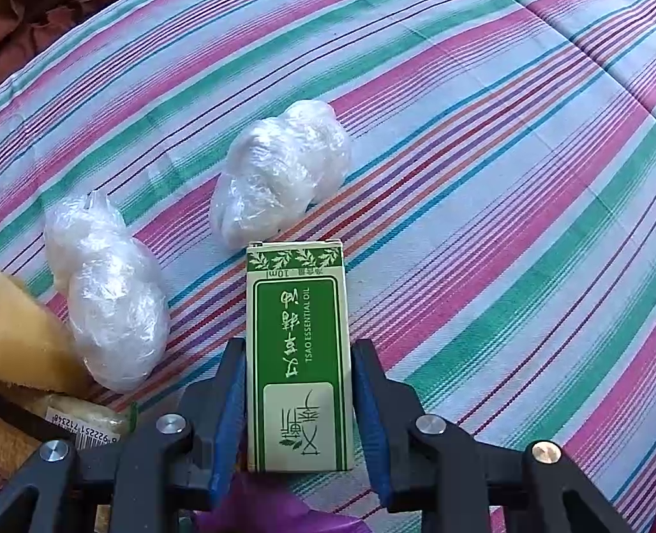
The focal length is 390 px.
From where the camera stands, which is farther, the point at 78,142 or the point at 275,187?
the point at 78,142

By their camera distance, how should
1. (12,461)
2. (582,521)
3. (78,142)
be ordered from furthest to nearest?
1. (78,142)
2. (12,461)
3. (582,521)

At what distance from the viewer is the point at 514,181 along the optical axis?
0.158 metres

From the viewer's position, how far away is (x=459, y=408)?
0.128 meters

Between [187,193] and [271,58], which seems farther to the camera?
[271,58]

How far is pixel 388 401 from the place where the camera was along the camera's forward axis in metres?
0.090

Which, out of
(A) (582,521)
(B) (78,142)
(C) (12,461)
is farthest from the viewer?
(B) (78,142)

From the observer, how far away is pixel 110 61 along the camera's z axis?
0.203 m

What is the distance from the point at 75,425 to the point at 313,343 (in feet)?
0.309

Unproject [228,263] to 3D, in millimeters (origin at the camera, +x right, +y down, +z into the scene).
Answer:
(-40, -1, 153)

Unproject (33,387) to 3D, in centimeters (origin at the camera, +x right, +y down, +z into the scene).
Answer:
(-10.6, 4.6, 10.9)

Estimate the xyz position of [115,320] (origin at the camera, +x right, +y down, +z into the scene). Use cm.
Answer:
(-7.0, 1.9, 11.5)

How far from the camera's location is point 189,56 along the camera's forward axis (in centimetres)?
19.6

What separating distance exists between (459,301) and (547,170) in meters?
0.079

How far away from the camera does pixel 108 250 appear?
4.84 inches

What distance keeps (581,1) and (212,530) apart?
1.257 feet

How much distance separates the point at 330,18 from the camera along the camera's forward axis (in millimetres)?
199

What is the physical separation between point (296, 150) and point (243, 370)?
7.3 cm

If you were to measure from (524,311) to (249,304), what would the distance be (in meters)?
0.102

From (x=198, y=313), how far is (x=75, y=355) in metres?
0.053

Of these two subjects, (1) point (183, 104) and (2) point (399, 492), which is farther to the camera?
(1) point (183, 104)

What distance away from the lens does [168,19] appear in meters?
0.212

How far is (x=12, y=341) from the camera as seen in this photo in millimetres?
96
